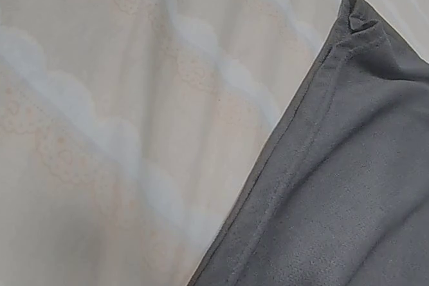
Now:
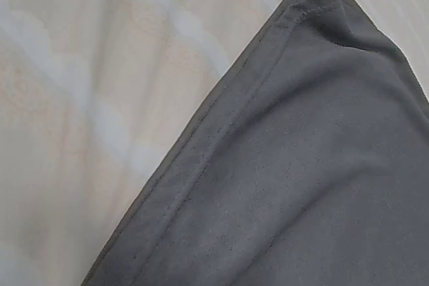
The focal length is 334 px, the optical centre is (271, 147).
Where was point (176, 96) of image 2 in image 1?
[229, 155]
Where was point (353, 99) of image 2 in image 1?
[403, 138]
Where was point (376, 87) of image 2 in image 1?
[424, 122]
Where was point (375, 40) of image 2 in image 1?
[421, 71]
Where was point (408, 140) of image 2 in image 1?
out of view
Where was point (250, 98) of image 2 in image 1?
[305, 151]
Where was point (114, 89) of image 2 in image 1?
[165, 152]
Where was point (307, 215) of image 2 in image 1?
[365, 268]
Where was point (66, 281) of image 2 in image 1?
out of view
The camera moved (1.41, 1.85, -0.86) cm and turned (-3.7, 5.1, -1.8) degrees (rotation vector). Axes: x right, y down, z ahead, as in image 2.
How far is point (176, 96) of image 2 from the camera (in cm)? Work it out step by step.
Same point in image 1: (229, 155)
Lens distortion: small
Corrected for the turn = (229, 155) rotated by (3.7, -5.1, 1.8) degrees = (198, 132)
Disparity in y = 132 - 96 = 36 px
Pixels from centre = 132 - 147 = -15 px
Depth = (focal length * move down - pixels from centre * move ahead) / disparity = (334 * 1.85 - (-15) * (-0.86)) / 36 = (617.9 - 12.9) / 36 = 605 / 36 = 16.8 cm
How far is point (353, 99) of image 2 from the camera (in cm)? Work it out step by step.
Same point in image 1: (403, 138)
Lens distortion: too large to triangulate
Estimated depth ~ 26.7 cm
